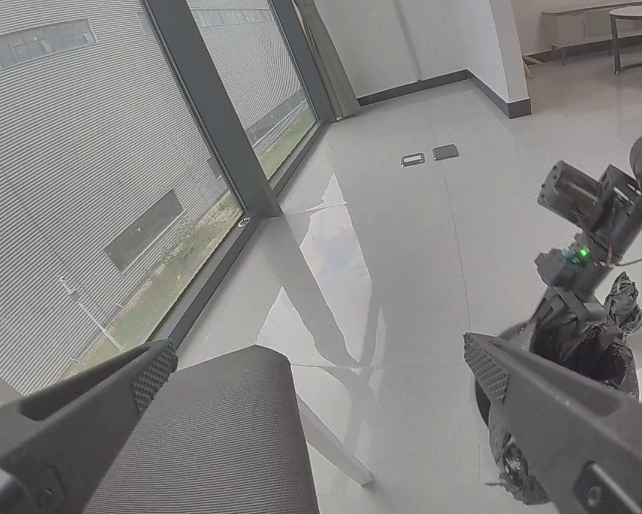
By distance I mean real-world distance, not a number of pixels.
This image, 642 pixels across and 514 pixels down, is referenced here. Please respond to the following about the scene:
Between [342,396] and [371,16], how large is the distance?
2.782 metres

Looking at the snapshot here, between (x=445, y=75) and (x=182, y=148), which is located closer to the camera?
(x=182, y=148)

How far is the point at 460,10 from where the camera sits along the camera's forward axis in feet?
5.589

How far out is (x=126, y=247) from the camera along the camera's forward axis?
950 millimetres

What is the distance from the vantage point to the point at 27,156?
623 millimetres

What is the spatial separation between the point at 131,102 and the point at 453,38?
254.8 cm

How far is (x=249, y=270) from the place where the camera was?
1.250 m

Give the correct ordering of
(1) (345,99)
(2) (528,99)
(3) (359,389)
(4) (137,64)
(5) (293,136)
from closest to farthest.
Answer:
(3) (359,389) < (4) (137,64) < (2) (528,99) < (5) (293,136) < (1) (345,99)

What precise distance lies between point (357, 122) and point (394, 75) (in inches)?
26.31

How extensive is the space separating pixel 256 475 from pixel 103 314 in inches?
35.14

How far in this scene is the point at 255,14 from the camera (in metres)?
1.760

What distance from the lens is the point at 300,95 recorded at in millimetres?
2340

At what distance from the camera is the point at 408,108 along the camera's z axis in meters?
2.187

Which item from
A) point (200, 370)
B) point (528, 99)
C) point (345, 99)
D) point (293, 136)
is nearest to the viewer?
point (200, 370)

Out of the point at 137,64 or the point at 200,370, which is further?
the point at 137,64

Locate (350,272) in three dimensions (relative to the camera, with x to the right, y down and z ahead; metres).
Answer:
(0.096, 0.052, 1.042)

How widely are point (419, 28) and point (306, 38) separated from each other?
3.275ft

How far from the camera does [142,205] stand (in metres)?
1.011

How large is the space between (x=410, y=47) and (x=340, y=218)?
6.629 ft

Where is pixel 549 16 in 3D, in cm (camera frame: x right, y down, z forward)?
(190.9, -181.3, 168.0)

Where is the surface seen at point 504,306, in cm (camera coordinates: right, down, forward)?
(45.7, 13.8, 73.1)

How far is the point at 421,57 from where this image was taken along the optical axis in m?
2.302

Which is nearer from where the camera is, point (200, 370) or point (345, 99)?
point (200, 370)
